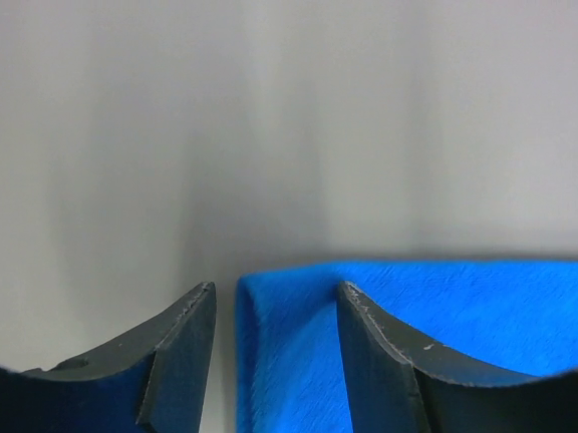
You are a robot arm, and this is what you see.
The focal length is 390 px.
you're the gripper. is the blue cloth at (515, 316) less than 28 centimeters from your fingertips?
Yes.
